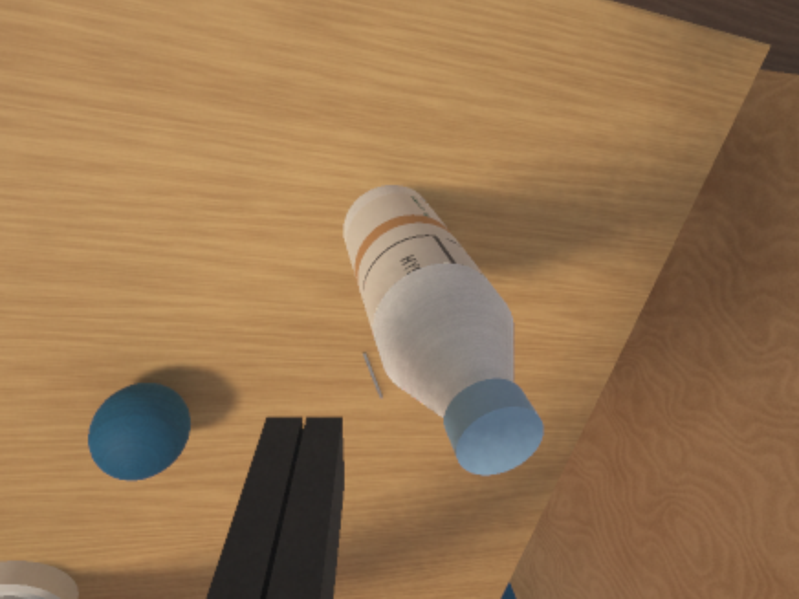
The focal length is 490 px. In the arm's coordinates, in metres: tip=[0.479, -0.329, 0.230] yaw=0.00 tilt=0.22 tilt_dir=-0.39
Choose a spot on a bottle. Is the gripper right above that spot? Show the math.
Bottle: at (440, 328)
Going straight down, the gripper lands at: (288, 201)
Error right in the image ≈ 0.051 m
Error up in the image ≈ -0.004 m
Image right, in the arm's axes = (cos(yaw), sin(yaw)) = (cos(0.00), sin(0.00)) = (1.000, 0.000)
Image up, in the arm's axes = (-sin(yaw), cos(yaw)) = (0.000, 1.000)
Move = error right * image right + error up * image up = 0.051 * (1.000, 0.000) + (-0.004) * (0.000, 1.000) = (0.051, -0.004) m
Target = tip + move = (0.479, -0.329) + (0.051, -0.004) = (0.530, -0.333) m
Length of the move = sqrt(0.051^2 + (-0.004)^2) = 0.051 m
Lined up (within 0.02 m)? 0.051 >= 0.02, so no
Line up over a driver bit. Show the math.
Driver bit: at (372, 376)
Going straight down, the gripper lands at: (288, 201)
Error right in the image ≈ 0.049 m
Error up in the image ≈ -0.139 m
Image right, in the arm's axes = (cos(yaw), sin(yaw)) = (cos(0.00), sin(0.00)) = (1.000, 0.000)
Image up, in the arm's axes = (-sin(yaw), cos(yaw)) = (0.000, 1.000)
Move = error right * image right + error up * image up = 0.049 * (1.000, 0.000) + (-0.139) * (0.000, 1.000) = (0.049, -0.139) m
Target = tip + move = (0.479, -0.329) + (0.049, -0.139) = (0.528, -0.468) m
Length of the move = sqrt(0.049^2 + (-0.139)^2) = 0.147 m
Lined up already (within 0.02 m)? 0.147 >= 0.02, so no
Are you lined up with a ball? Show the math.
Ball: at (140, 431)
Going straight down, the gripper lands at: (288, 201)
Error right in the image ≈ -0.094 m
Error up in the image ≈ -0.114 m
Image right, in the arm's axes = (cos(yaw), sin(yaw)) = (cos(0.00), sin(0.00)) = (1.000, 0.000)
Image up, in the arm's axes = (-sin(yaw), cos(yaw)) = (0.000, 1.000)
Move = error right * image right + error up * image up = -0.094 * (1.000, 0.000) + (-0.114) * (0.000, 1.000) = (-0.094, -0.114) m
Target = tip + move = (0.479, -0.329) + (-0.094, -0.114) = (0.385, -0.443) m
Length of the move = sqrt((-0.094)^2 + (-0.114)^2) = 0.148 m
Lined up (within 0.02 m)? 0.148 >= 0.02, so no
